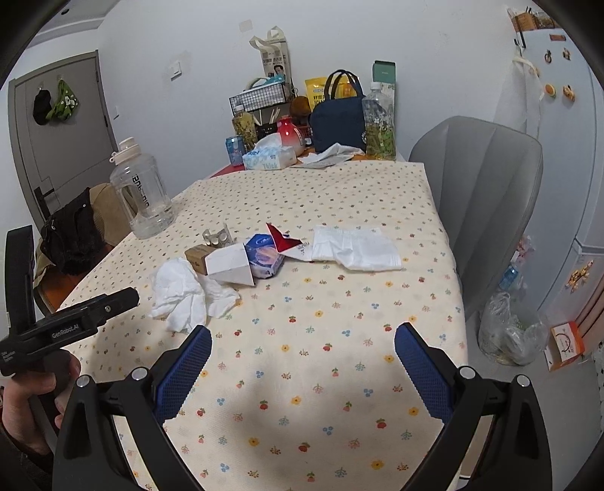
Are the camera and the surface at (199,182) more than 900 millimeters apart? Write 1 for yes and 0 for no. 0
Are the camera and the surface at (201,96) more than 380 millimeters apart? Write 1 for yes and 0 for no. 1
Are the camera and the surface at (275,342) more than 430 millimeters apart? Write 1 for yes and 0 for no. 0
Are the camera and the surface at (386,87) more than 2000 millimeters apart? Write 1 for yes and 0 for no. 0
Are the camera and the surface at (315,156) more than 1500 millimeters apart? Write 1 for yes and 0 for no. 0
Are the camera and the surface at (355,248) more than 200 millimeters apart? Write 1 for yes and 0 for no. 1
The surface at (197,262) is how far from the camera? Use millimetres. Just the number. 277
What distance separates the surface at (275,342) from the surface at (201,96)? Use millimetres. Just the number. 1286
